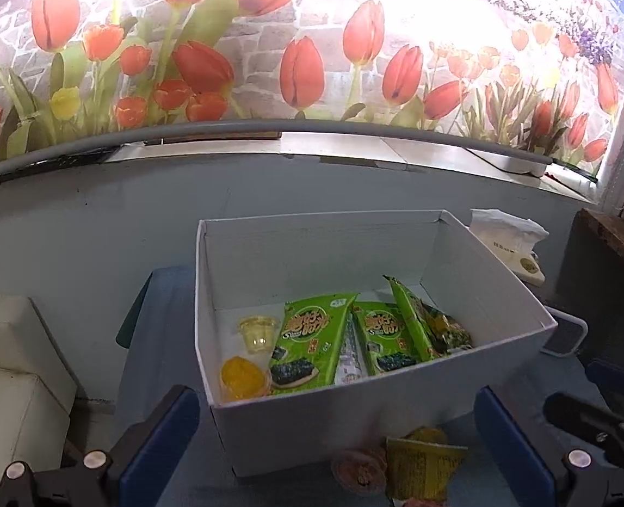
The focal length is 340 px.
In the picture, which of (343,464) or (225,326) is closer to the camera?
(343,464)

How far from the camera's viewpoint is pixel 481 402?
90 millimetres

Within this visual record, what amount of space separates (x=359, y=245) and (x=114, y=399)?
824 millimetres

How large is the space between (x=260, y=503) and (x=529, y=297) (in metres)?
0.299

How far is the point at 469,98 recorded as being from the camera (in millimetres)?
460

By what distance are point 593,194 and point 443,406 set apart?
736 mm

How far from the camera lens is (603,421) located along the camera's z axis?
0.313 feet

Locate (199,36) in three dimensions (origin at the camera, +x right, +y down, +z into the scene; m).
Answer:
(-0.145, -0.277, 0.342)

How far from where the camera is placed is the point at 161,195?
48.2cm

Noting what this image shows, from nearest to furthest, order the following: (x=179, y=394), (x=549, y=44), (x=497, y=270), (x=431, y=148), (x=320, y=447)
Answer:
1. (x=179, y=394)
2. (x=320, y=447)
3. (x=497, y=270)
4. (x=549, y=44)
5. (x=431, y=148)

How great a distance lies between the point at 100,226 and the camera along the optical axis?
488mm

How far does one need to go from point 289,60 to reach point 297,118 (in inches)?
3.35

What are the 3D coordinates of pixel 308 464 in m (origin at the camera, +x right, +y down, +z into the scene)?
(-0.006, 0.174, 0.238)

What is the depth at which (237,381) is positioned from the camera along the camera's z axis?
0.276m

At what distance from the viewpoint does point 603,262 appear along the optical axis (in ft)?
2.303

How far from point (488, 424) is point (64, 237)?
2.129ft

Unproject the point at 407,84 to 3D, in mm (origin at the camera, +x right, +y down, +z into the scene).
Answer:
(133, -252, 434)

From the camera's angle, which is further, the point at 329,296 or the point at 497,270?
the point at 329,296

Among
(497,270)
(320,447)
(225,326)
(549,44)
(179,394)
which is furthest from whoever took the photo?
(549,44)

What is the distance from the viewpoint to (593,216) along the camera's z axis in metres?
0.544

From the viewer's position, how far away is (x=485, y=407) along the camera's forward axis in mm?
88

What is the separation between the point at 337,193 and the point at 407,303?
239 millimetres

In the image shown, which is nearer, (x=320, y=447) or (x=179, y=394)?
(x=179, y=394)
